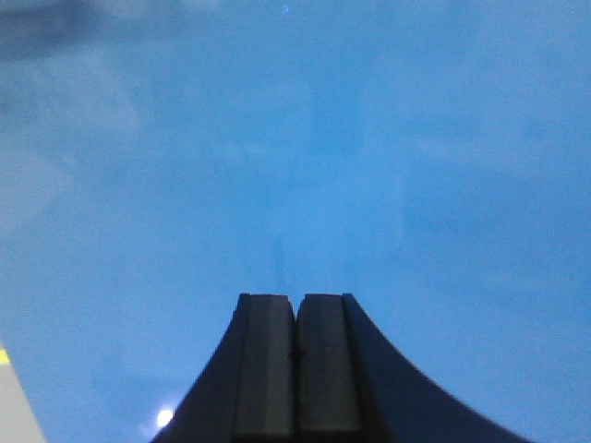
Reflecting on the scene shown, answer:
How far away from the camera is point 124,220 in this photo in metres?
0.329

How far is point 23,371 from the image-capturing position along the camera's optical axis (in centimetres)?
39.9

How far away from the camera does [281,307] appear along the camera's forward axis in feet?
0.335

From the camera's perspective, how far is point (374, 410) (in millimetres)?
70

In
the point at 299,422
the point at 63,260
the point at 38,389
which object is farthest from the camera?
the point at 38,389

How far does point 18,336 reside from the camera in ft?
1.243

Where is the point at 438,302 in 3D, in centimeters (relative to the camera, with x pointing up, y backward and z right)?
(-6.6, -31.3, 10.0)

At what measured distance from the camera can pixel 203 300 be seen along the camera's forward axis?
0.341m

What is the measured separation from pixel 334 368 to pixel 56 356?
373 millimetres

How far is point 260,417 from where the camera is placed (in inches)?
2.86

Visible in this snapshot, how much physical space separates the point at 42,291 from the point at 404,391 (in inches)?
13.96

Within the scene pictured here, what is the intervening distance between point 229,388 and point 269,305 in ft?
0.086

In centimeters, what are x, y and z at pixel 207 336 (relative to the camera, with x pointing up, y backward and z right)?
(-10.1, -35.7, -6.6)

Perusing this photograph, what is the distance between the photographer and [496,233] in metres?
0.294

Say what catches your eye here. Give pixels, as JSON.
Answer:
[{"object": "blue door", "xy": [295, 148]}]

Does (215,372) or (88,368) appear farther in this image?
(88,368)

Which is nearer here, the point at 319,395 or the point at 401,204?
the point at 319,395

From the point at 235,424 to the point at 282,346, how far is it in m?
0.021
